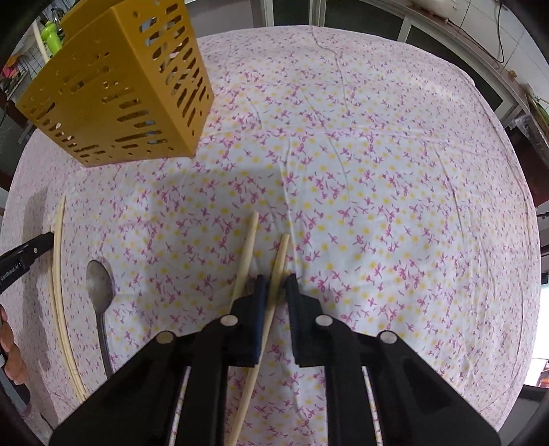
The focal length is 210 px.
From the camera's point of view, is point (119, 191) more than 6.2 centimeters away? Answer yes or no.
Yes.
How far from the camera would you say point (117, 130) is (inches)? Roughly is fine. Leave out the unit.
4
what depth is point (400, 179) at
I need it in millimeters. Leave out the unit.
139
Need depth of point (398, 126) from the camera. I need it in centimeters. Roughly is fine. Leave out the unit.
15
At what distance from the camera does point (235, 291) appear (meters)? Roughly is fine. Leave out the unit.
0.12
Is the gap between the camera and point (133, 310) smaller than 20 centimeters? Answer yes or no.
Yes.
